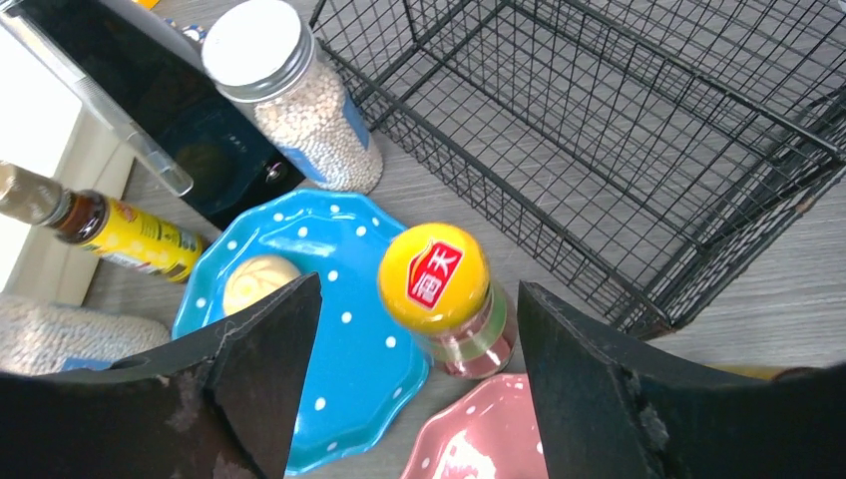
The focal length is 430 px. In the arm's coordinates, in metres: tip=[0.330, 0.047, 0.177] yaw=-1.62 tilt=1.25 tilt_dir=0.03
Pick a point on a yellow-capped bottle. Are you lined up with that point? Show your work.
Yellow-capped bottle: at (433, 277)
Going straight down, the gripper lands at: (416, 289)
Gap right in the picture: about 0.012 m
Gap up in the picture: about -0.004 m
Picture right, in the arm's axes = (cos(yaw), sin(yaw)) = (cos(-1.62), sin(-1.62)) = (-0.049, -0.999)
Picture up, in the arm's axes = (-sin(yaw), cos(yaw)) = (0.999, -0.049)
Move = gap right * picture right + gap up * picture up = 0.012 * (-0.049, -0.999) + (-0.004) * (0.999, -0.049) = (-0.005, -0.012) m
New position = tip + move = (0.330, 0.047) + (-0.005, -0.012) = (0.325, 0.035) m
Length of the move = sqrt((-0.005)^2 + (-0.012)^2) = 0.013 m
Lined up (within 0.02 m)? 0.013 < 0.02, so yes
